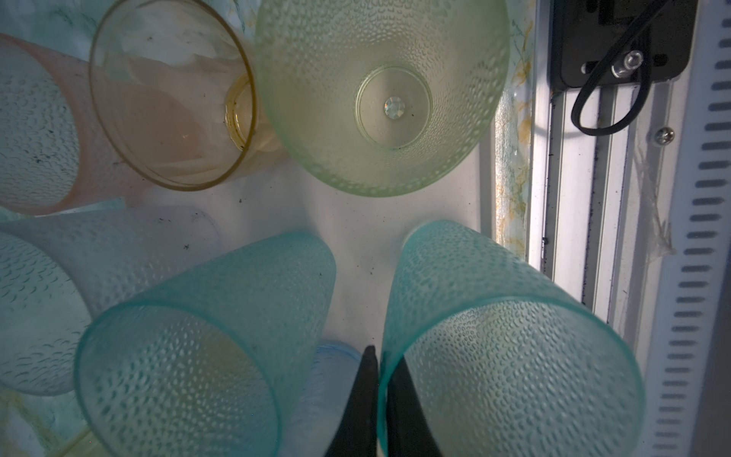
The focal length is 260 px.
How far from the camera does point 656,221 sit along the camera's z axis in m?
0.170

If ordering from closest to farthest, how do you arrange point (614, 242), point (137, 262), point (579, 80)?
1. point (137, 262)
2. point (579, 80)
3. point (614, 242)

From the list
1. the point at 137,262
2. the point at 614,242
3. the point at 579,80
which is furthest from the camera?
the point at 614,242

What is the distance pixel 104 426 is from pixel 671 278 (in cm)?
31.7

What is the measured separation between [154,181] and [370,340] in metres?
0.173

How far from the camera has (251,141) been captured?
0.345ft

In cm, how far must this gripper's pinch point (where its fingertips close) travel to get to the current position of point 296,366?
3.5

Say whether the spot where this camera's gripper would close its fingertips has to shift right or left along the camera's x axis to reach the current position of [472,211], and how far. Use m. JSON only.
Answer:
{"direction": "right", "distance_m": 0.064}

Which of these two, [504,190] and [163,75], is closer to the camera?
[163,75]

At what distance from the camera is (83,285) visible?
104 mm

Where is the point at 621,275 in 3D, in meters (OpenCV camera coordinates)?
(0.168, 0.042, 0.179)

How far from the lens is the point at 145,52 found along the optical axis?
11.7cm

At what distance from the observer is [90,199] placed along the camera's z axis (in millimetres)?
125

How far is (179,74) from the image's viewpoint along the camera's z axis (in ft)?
0.451

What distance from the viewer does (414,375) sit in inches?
5.00

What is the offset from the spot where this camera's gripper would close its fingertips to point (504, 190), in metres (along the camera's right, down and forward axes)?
(0.085, -0.064, 0.083)

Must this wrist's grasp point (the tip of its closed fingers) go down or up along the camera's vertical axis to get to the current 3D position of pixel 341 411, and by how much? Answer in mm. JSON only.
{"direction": "down", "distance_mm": 64}

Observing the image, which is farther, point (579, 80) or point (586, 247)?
point (586, 247)

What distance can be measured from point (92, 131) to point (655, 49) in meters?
0.285

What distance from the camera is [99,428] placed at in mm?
96

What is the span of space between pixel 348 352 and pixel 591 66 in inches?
9.74

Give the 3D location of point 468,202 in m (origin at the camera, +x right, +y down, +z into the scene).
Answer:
(0.060, -0.006, 0.178)

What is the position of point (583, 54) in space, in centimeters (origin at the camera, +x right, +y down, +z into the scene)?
(11.8, -8.6, 15.0)

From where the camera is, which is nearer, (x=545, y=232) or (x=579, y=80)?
(x=579, y=80)

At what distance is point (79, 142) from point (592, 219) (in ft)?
0.936

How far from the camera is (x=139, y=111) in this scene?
0.121 meters

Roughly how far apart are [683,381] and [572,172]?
176 millimetres
